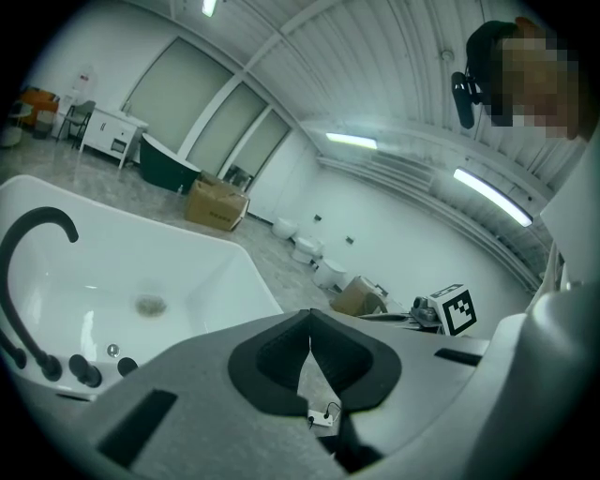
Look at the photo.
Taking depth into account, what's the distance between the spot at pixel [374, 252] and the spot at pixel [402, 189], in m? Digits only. 1.53
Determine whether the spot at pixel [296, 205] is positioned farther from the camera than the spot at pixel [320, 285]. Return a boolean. true
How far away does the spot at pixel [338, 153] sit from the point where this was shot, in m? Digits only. 3.71
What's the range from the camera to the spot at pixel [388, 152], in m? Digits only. 2.31
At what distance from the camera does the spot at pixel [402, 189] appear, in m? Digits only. 2.60
